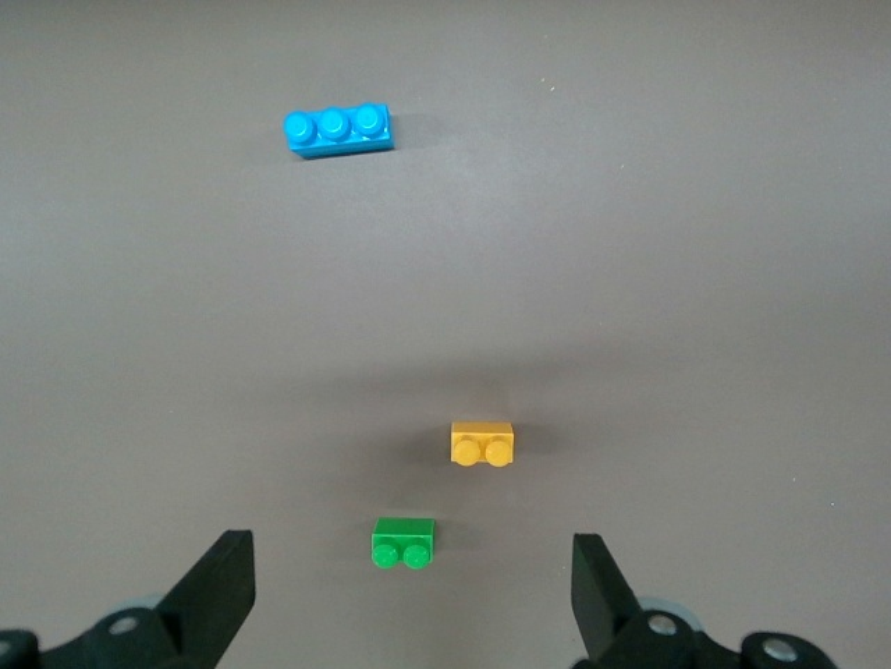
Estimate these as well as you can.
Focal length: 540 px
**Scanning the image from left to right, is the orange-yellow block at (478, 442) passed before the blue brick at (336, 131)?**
no

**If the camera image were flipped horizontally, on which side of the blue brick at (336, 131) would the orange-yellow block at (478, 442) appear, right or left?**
left

